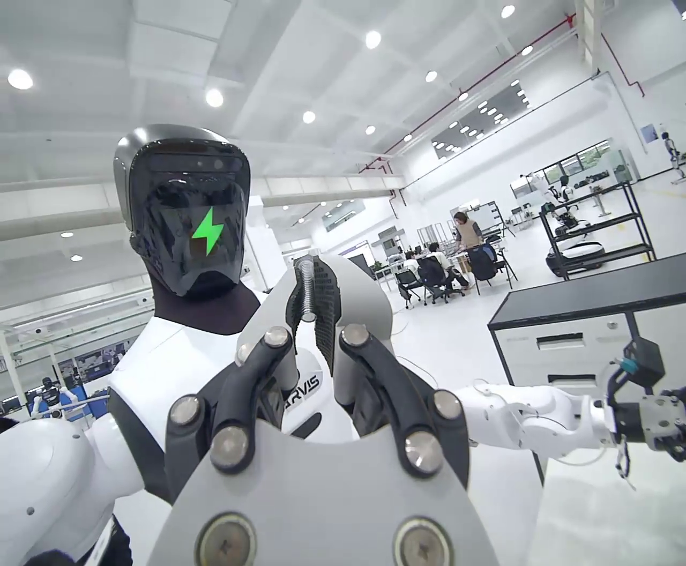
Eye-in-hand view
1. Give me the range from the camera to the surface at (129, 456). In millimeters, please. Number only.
255
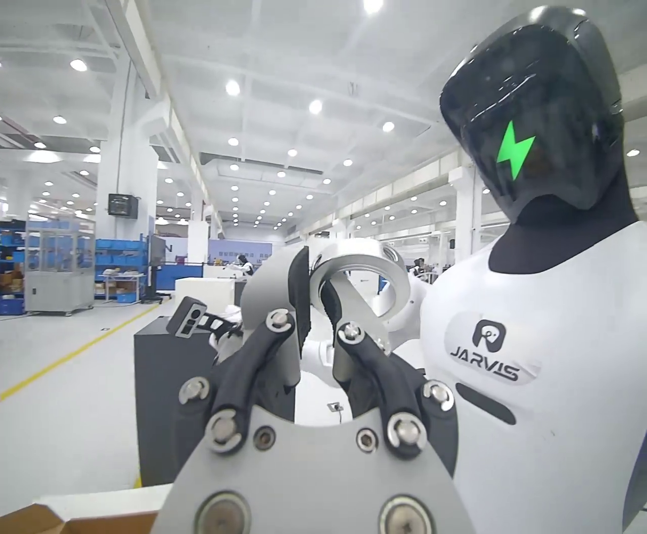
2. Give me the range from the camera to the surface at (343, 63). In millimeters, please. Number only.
4165
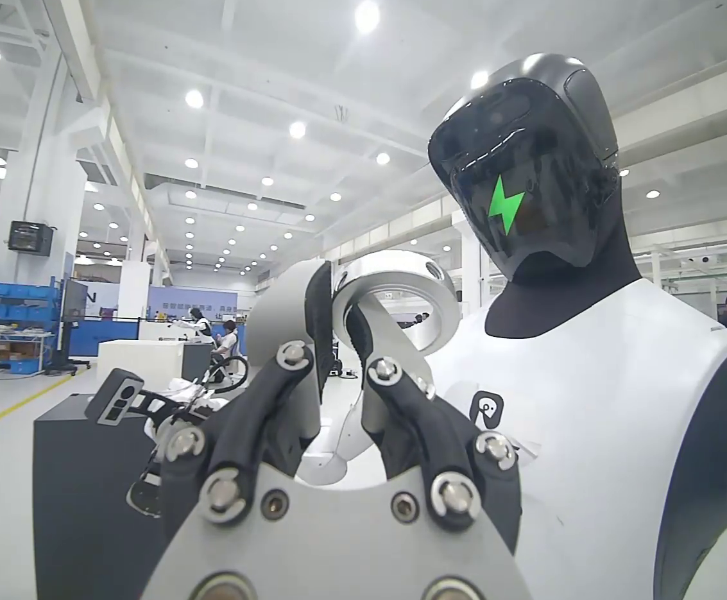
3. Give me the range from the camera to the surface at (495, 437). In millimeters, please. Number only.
80
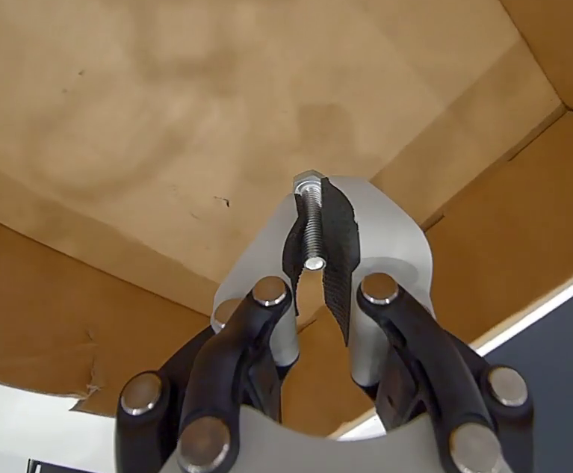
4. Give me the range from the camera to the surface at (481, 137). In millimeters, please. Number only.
145
